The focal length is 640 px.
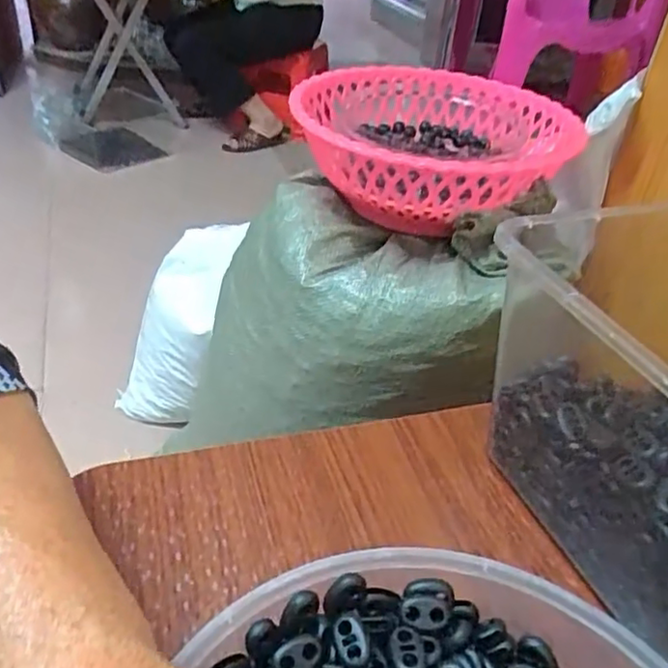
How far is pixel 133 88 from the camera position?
83.59 inches

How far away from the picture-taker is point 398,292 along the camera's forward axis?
0.607 meters

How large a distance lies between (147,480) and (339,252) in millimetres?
361

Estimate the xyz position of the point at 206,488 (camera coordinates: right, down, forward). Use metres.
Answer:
(-0.070, 0.085, 0.351)

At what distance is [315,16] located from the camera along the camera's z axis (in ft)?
8.052

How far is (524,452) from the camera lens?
0.354m

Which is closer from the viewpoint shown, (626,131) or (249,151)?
(626,131)

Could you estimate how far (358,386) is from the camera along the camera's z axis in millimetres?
651

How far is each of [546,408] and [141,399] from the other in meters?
0.888

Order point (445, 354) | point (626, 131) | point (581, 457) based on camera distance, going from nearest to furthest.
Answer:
point (581, 457) < point (445, 354) < point (626, 131)

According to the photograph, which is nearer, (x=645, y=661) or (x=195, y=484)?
(x=645, y=661)

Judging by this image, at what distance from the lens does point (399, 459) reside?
1.267 ft

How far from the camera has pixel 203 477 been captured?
1.180 feet

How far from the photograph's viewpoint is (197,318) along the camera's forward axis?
111.8cm

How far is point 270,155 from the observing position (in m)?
2.333

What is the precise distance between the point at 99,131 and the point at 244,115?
53.2 cm

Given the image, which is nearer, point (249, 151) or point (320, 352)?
point (320, 352)

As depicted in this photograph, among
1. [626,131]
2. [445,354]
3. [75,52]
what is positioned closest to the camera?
[445,354]

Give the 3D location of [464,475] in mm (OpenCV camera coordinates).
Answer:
(78, 85, 385)

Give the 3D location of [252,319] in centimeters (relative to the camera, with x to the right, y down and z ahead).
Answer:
(-8.9, -1.6, 70.0)

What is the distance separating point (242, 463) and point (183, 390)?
2.309ft

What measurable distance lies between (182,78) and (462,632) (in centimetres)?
273.2

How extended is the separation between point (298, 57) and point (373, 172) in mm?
1959
